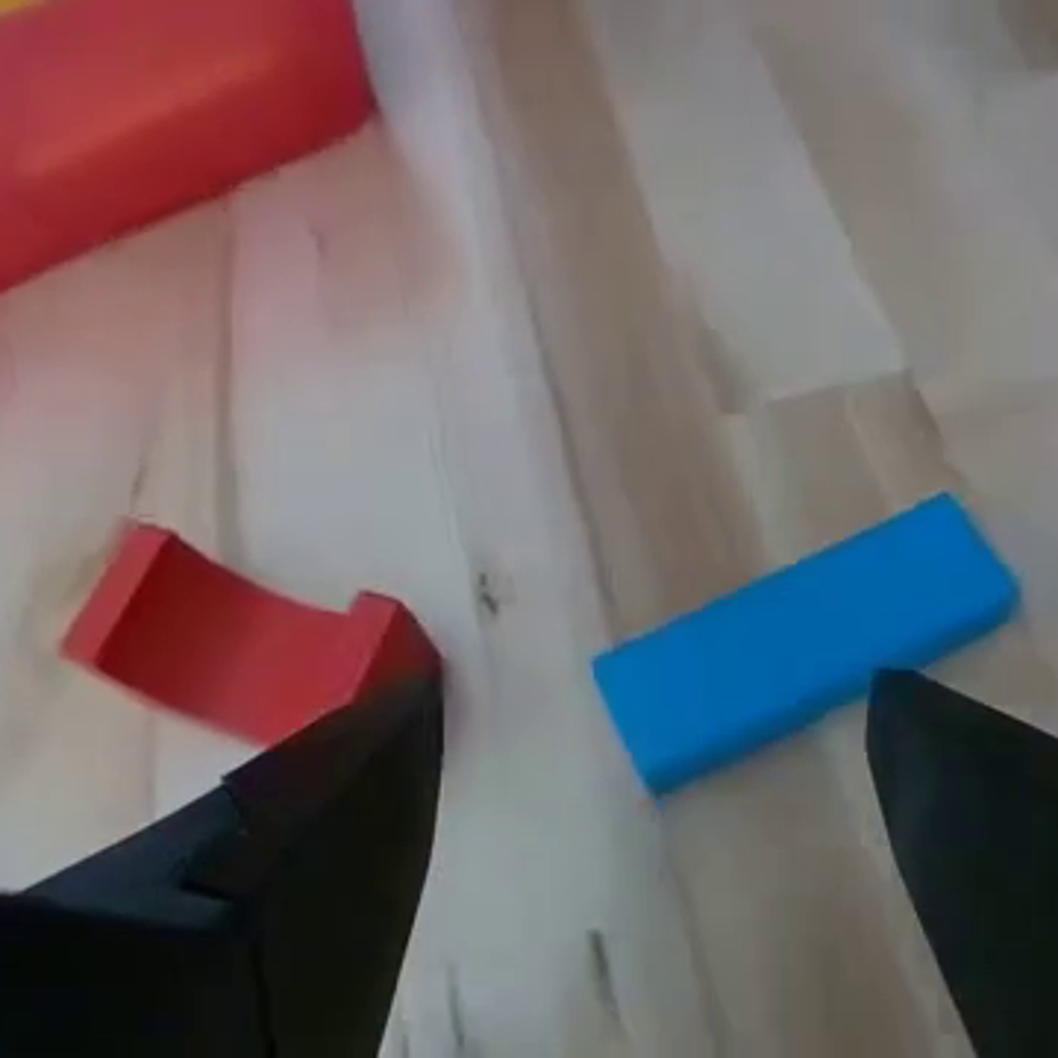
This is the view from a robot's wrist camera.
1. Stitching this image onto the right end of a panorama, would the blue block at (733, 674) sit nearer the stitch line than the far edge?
No.
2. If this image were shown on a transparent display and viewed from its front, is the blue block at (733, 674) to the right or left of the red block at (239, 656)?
Right.
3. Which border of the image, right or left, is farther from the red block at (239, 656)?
Right.
